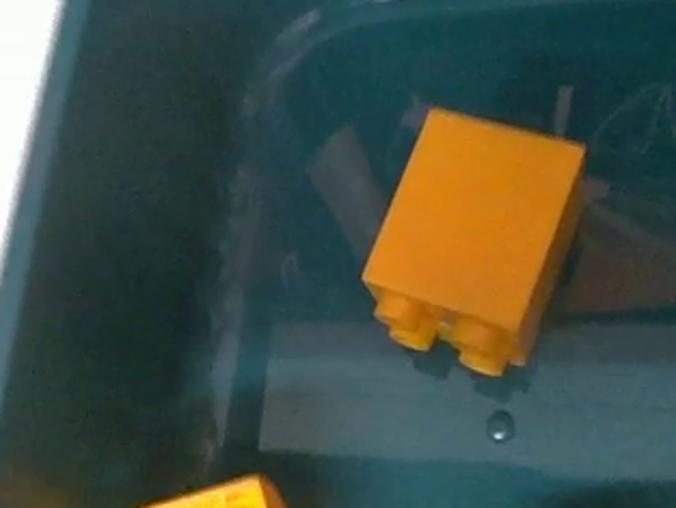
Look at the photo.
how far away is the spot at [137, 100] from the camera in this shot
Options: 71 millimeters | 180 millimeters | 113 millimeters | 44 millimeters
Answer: 180 millimeters
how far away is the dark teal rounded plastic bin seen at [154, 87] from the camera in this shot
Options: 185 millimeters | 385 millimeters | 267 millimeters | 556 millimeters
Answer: 185 millimeters
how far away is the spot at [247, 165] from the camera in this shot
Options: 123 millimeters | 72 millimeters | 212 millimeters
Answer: 212 millimeters
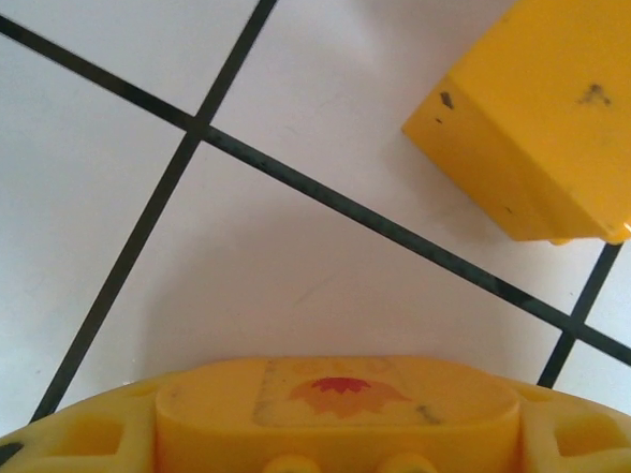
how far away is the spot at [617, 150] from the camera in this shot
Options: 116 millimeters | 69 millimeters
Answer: 69 millimeters
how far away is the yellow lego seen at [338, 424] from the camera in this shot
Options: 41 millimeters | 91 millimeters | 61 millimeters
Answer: 61 millimeters
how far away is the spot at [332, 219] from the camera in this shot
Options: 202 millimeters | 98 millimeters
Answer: 98 millimeters
